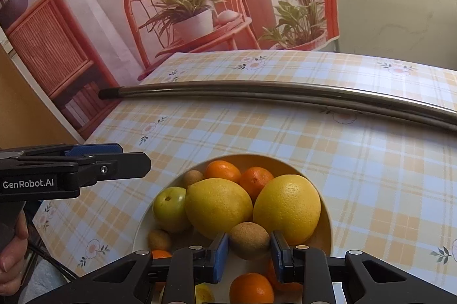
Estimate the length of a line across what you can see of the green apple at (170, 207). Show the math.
Real span ~ 4.6 cm
Opposite edges: (167, 188), (174, 233)
Apparent span = sqrt((174 - 167)**2 + (233 - 188)**2) = 46 px
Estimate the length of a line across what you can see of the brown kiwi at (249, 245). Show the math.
Real span ~ 2.2 cm
Opposite edges: (249, 222), (249, 260)
Apparent span = 260 - 222 = 38 px
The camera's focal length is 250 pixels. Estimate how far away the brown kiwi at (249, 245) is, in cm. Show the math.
Depth = focal length * real span / apparent span = 250 * 2.2 / 38 = 14.5 cm
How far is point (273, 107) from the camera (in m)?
0.343
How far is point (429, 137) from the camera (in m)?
0.237
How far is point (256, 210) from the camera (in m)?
0.202
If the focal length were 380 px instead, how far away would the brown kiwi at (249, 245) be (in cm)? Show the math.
Depth = focal length * real span / apparent span = 380 * 2.2 / 38 = 22.0 cm
